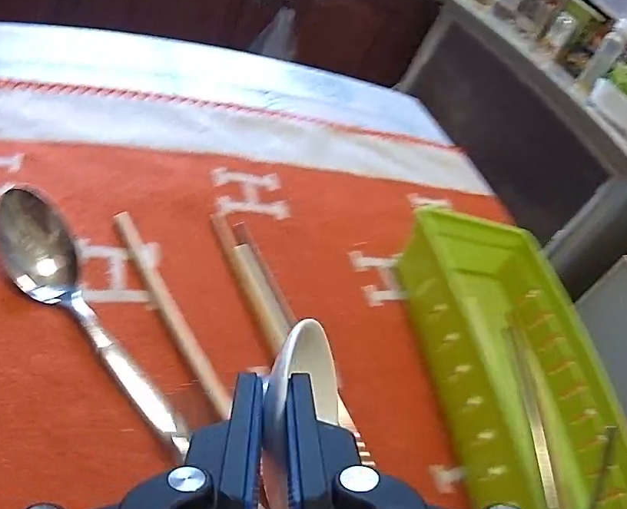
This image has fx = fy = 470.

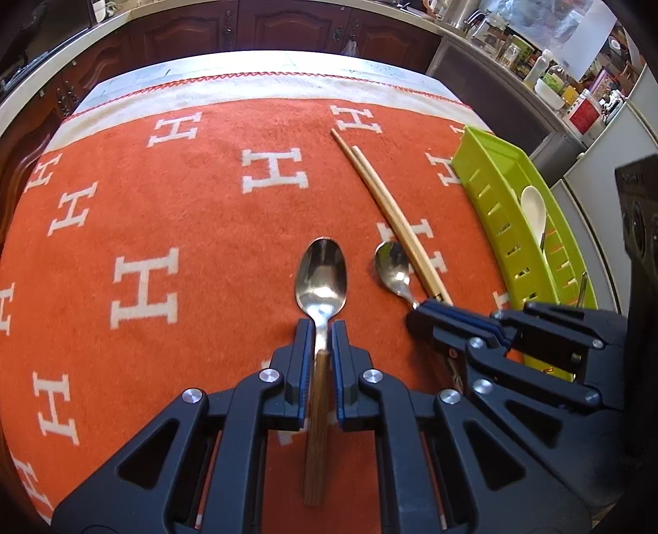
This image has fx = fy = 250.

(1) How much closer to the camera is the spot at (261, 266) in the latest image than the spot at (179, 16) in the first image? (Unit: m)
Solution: 0.694
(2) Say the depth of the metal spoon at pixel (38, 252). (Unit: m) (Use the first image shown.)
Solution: 0.199
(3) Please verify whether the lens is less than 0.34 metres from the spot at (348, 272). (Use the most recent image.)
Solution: Yes
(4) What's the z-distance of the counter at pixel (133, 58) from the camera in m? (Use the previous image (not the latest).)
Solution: 0.383
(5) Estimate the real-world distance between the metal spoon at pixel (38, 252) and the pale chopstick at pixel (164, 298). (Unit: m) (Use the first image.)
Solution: 0.068
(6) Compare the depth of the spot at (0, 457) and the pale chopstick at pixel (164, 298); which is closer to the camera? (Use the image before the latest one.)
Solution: spot at (0, 457)
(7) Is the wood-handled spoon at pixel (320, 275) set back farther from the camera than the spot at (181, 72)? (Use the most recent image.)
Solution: No
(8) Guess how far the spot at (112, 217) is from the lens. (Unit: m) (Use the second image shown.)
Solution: 0.131
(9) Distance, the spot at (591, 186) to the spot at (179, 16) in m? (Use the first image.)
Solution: 0.822
